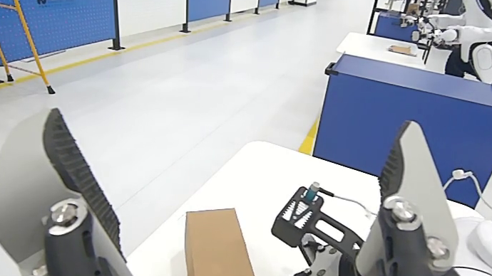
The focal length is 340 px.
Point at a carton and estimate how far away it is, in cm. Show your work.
Position in the image: (219, 257)
Endpoints: (186, 265), (248, 254)
Apparent size = √((248 - 186)² + (265 - 254)²) = 63 px
True size ≈ 8.8 cm
Distance = focal length × true size / apparent size = 340 × 8.8 / 63 = 47.5 cm
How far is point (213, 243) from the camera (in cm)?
49.8
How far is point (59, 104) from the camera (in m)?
2.478
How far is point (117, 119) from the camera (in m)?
2.388
